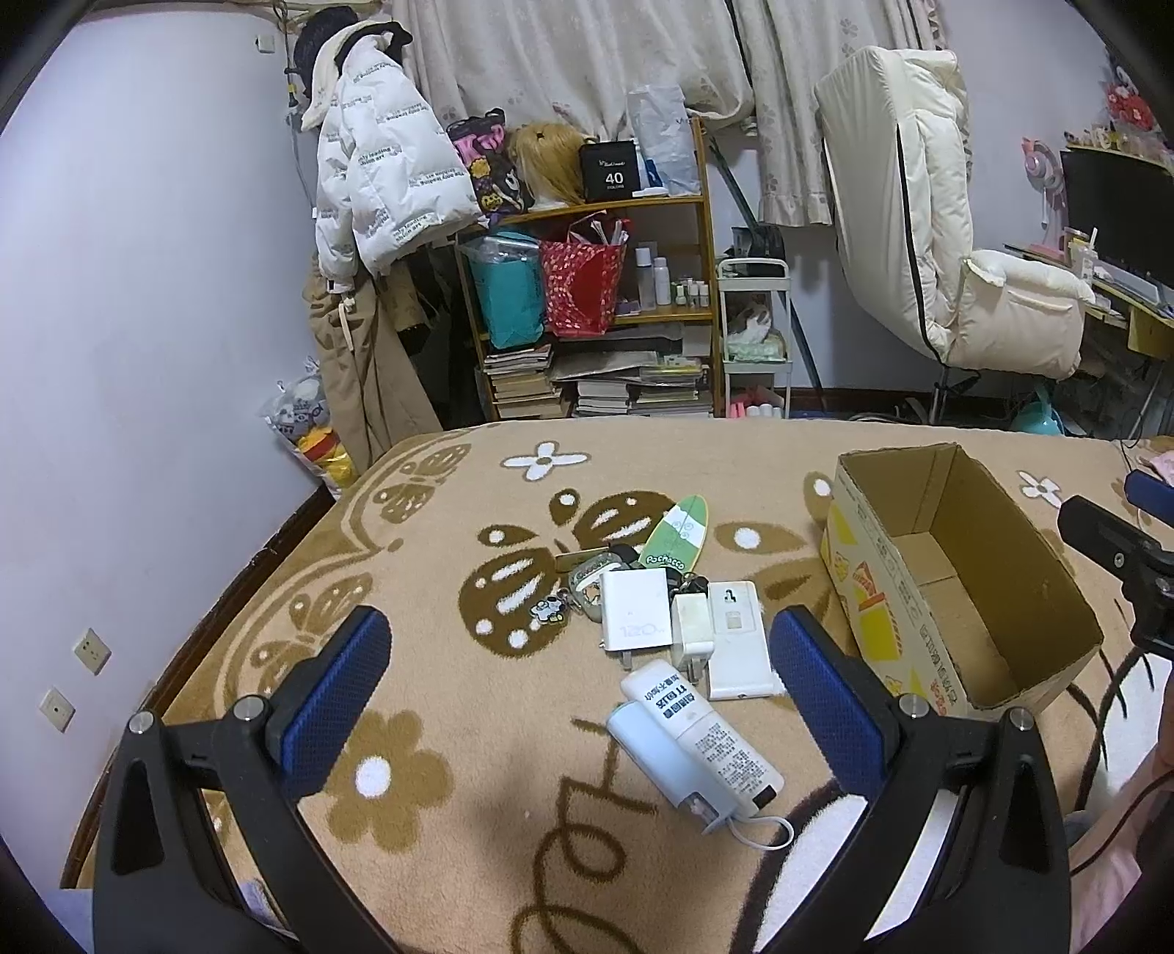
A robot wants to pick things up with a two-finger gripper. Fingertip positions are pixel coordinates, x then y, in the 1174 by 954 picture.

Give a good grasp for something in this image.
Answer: [[632, 785], [729, 710]]

